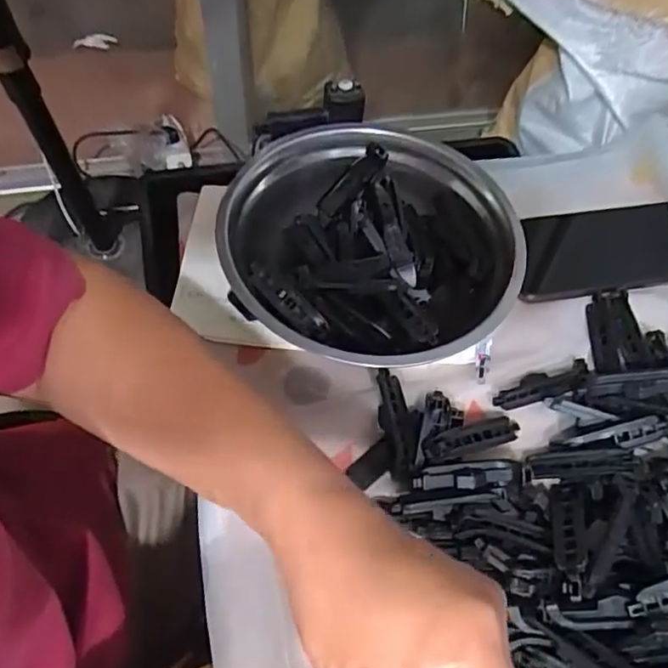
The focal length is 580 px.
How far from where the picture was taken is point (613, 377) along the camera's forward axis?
1.335 ft

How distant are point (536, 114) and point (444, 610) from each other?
106.7cm

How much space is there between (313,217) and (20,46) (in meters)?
0.57

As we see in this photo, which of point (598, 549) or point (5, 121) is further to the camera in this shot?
point (5, 121)

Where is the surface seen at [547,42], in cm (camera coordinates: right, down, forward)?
(37.7, -50.7, 107.5)

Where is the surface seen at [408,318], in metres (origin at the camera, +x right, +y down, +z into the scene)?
(0.050, -0.009, 0.389)

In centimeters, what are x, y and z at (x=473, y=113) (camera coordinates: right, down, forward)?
(29.6, -45.9, 127.5)

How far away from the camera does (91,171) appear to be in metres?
1.27

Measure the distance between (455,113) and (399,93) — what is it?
17.5cm

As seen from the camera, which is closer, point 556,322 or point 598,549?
point 598,549

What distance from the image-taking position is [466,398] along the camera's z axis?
1.354 ft

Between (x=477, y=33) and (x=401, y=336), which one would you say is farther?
(x=477, y=33)

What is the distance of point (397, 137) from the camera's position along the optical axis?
1.493 ft

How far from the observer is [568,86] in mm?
1018

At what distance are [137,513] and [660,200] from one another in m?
0.50

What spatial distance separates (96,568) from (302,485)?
209 mm

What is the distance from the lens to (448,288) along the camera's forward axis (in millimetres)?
425

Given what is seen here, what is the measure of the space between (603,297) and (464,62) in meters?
0.94

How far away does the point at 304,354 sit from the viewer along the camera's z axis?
422 millimetres

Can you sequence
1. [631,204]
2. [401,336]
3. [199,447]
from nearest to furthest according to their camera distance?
[199,447], [401,336], [631,204]

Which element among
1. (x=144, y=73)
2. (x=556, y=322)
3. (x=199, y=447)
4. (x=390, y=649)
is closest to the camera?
(x=390, y=649)

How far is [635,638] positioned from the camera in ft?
0.99

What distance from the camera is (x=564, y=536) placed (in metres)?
0.34
